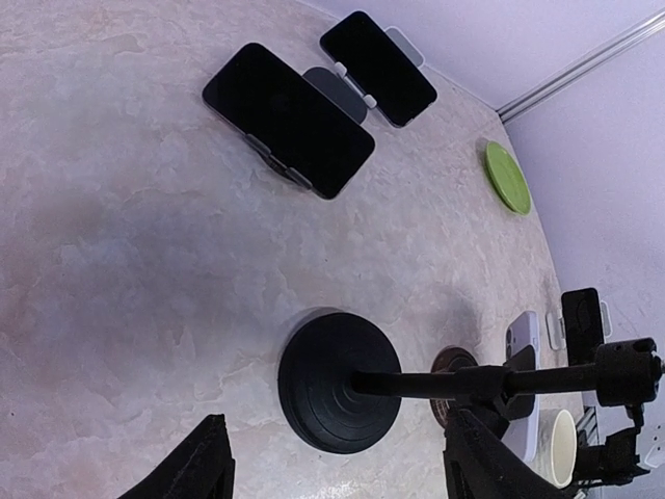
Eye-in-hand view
> Work out which of the point at [373, 78] and the point at [607, 299] is closer to the camera.
a) the point at [373, 78]
b) the point at [607, 299]
a) the point at [373, 78]
> Compare the depth of the point at [522, 46] and the point at [53, 442]; which is closer to the camera?
a) the point at [53, 442]
b) the point at [522, 46]
a) the point at [53, 442]
> Less than 0.5 meters from the camera: is that where the point at [186, 126] is?
a) Yes
b) No
a) Yes
> Report the point-to-point distance between the point at [53, 442] and the point at [373, 78].
a) 0.913 meters
b) 0.445 meters
b) 0.445 meters
> The point at [589, 87] — depth?
a) 0.651 meters
b) 1.202 meters
a) 0.651 meters
> Would the point at [302, 393] be more than 0.1 meters from the camera in this shot?
a) Yes
b) No
a) Yes
> What is the distance between the point at [522, 46] and the point at [302, 393], measured point to point?
a) 0.426 meters
b) 0.753 meters
c) 1.331 meters
b) 0.753 meters
